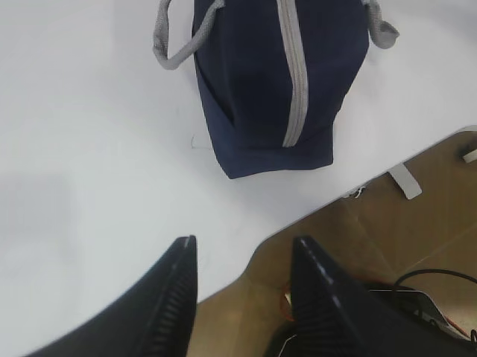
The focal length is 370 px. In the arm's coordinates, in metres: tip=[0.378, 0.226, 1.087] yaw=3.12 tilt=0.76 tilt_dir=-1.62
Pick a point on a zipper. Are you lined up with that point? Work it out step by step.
Zipper: pixel (288, 29)
Where the gripper would land if lowered straight down: (234, 304)
Offset right in the picture ≈ 0.036 m
Offset up in the picture ≈ 0.187 m
Picture right, in the arm's axes = (cos(yaw), sin(yaw)) = (cos(3.12), sin(3.12)) = (-1.000, 0.022)
Picture up, in the arm's axes = (-sin(yaw), cos(yaw)) = (-0.022, -1.000)
Move = offset right × picture right + offset up × picture up = 0.036 × (-1.000, 0.022) + 0.187 × (-0.022, -1.000) = (-0.040, -0.186) m
New position = tip + move = (0.378, 0.226) + (-0.040, -0.186) = (0.338, 0.040) m
Length of the move = √((-0.040)² + (-0.186)²) = 0.190 m
Lined up (within 0.02 m)? 0.190 ≥ 0.02, so no
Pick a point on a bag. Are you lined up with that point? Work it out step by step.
Bag: pixel (279, 62)
Where the gripper would land if lowered straight down: (234, 304)
Offset right in the picture ≈ 0.030 m
Offset up in the picture ≈ 0.171 m
Picture right, in the arm's axes = (cos(yaw), sin(yaw)) = (cos(3.12), sin(3.12)) = (-1.000, 0.022)
Picture up, in the arm's axes = (-sin(yaw), cos(yaw)) = (-0.022, -1.000)
Move = offset right × picture right + offset up × picture up = 0.030 × (-1.000, 0.022) + 0.171 × (-0.022, -1.000) = (-0.034, -0.170) m
New position = tip + move = (0.378, 0.226) + (-0.034, -0.170) = (0.344, 0.056) m
Length of the move = √((-0.034)² + (-0.170)²) = 0.173 m
Lined up (within 0.02 m)? 0.173 ≥ 0.02, so no
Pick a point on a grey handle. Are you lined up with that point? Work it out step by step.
Grey handle: pixel (161, 30)
Where the gripper would land if lowered straight down: (234, 304)
Offset right in the picture ≈ -0.084 m
Offset up in the picture ≈ 0.276 m
Picture right, in the arm's axes = (cos(yaw), sin(yaw)) = (cos(3.12), sin(3.12)) = (-1.000, 0.022)
Picture up, in the arm's axes = (-sin(yaw), cos(yaw)) = (-0.022, -1.000)
Move = offset right × picture right + offset up × picture up = -0.084 × (-1.000, 0.022) + 0.276 × (-0.022, -1.000) = (0.078, -0.278) m
New position = tip + move = (0.378, 0.226) + (0.078, -0.278) = (0.456, -0.052) m
Length of the move = √(0.078² + (-0.278)²) = 0.289 m
Lined up (within 0.02 m)? 0.289 ≥ 0.02, so no
